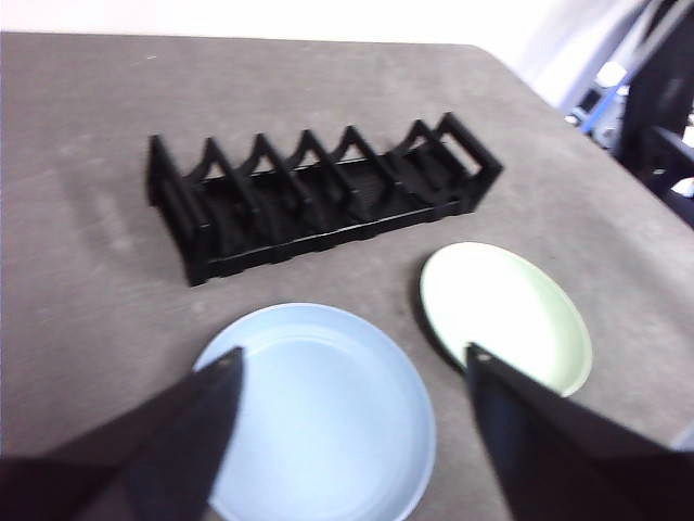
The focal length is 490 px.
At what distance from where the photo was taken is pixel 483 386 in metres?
0.117

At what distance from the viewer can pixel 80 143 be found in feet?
1.709

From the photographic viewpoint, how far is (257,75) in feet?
2.363

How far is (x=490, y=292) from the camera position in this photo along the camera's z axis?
57.9 centimetres

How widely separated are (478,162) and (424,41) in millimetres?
503

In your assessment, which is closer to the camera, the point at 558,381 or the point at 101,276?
the point at 101,276

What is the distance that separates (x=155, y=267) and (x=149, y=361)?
9.7cm

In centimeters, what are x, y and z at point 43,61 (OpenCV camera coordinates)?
(-37.1, -23.9, 58.8)

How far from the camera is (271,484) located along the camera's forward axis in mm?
358

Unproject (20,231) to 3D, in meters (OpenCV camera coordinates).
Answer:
(-0.292, -0.026, 0.430)

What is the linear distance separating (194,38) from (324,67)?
201mm

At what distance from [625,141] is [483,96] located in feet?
2.677

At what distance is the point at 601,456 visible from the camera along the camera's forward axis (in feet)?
0.253

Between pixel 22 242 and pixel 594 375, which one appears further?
pixel 594 375

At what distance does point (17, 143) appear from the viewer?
49.3 centimetres

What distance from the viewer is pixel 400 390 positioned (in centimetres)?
43.4

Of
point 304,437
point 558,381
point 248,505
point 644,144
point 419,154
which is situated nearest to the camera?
point 248,505
